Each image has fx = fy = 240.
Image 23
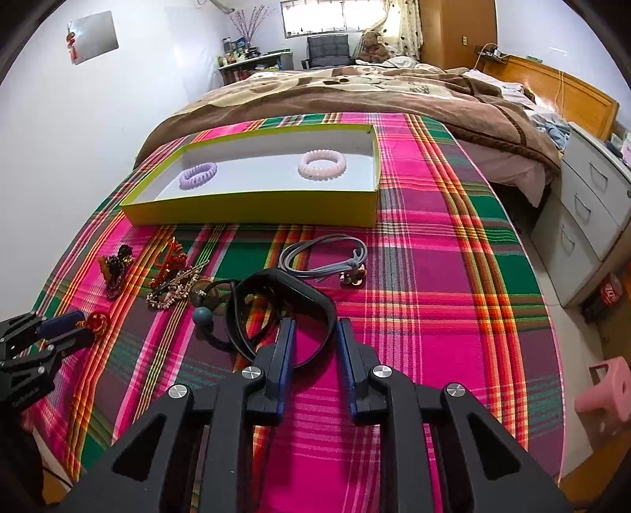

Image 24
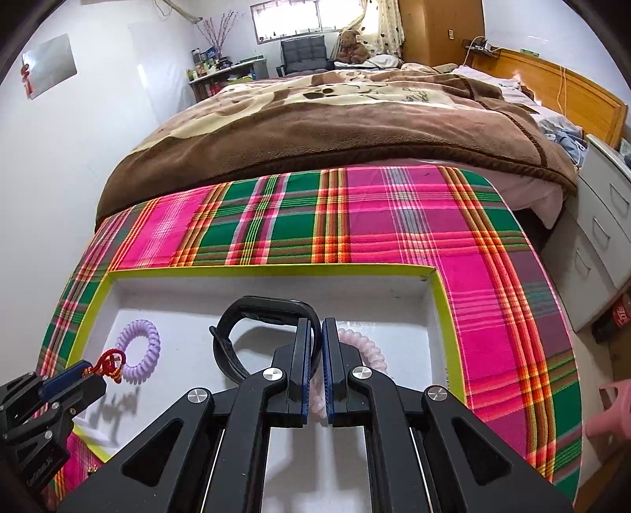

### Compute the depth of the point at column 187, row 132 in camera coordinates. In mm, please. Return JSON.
{"estimate_mm": 633}

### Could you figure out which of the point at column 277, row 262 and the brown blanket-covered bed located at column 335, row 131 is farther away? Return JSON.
{"estimate": "brown blanket-covered bed located at column 335, row 131"}

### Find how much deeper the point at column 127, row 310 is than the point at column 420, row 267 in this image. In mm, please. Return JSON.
{"estimate_mm": 51}

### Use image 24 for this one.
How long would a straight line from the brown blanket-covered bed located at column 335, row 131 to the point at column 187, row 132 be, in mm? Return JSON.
{"estimate_mm": 490}

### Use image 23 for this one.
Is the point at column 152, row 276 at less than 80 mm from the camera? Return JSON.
{"estimate": false}

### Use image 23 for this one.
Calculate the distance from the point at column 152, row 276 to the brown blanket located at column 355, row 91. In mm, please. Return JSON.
{"estimate_mm": 902}

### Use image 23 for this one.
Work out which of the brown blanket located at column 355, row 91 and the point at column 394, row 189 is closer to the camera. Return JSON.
{"estimate": "point at column 394, row 189"}

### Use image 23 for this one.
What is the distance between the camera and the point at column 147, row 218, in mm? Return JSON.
{"estimate_mm": 217}

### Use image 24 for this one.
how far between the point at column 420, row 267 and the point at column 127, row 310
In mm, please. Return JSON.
{"estimate_mm": 253}

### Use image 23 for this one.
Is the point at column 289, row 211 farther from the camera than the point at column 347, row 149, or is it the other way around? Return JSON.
{"estimate": "point at column 347, row 149"}

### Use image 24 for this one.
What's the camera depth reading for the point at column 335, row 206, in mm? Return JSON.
{"estimate_mm": 226}

